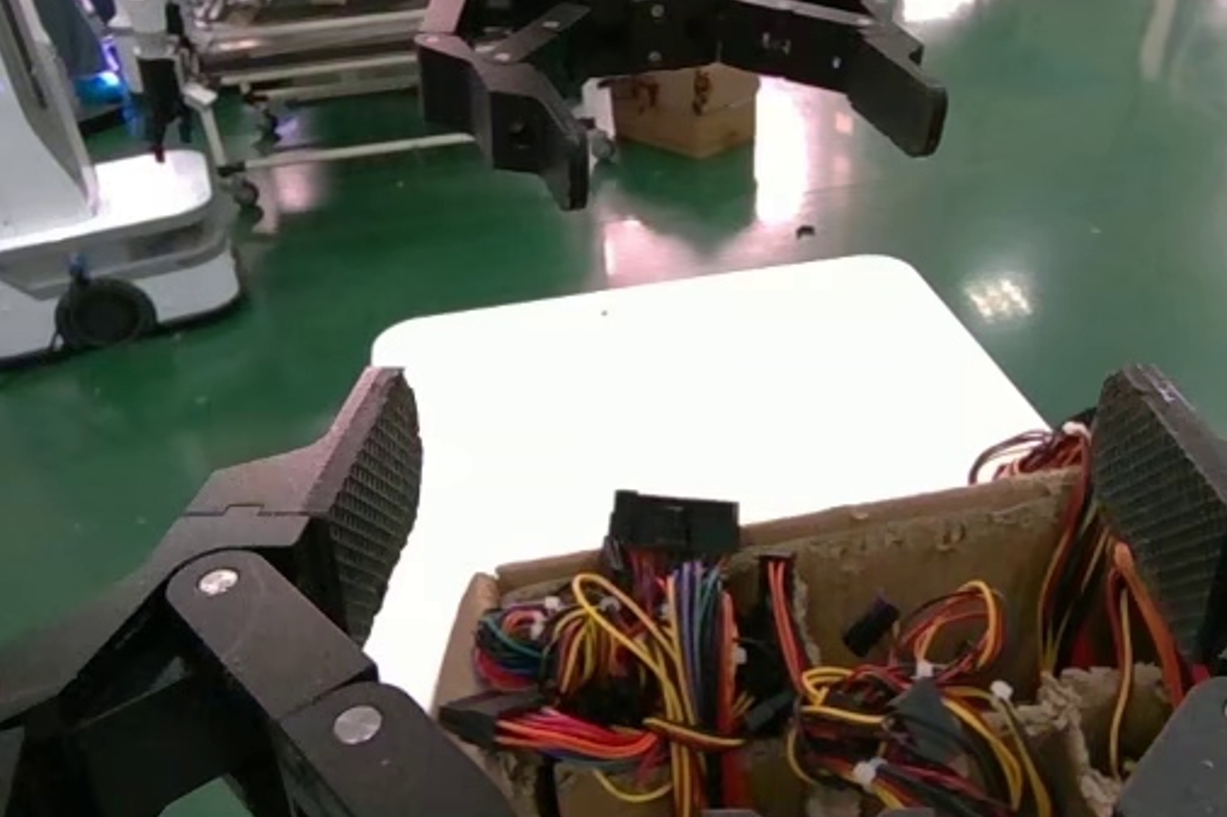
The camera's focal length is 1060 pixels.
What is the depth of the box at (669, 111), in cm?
315.0
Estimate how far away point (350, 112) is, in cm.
327.6
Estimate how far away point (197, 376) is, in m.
2.142
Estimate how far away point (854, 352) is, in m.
1.001
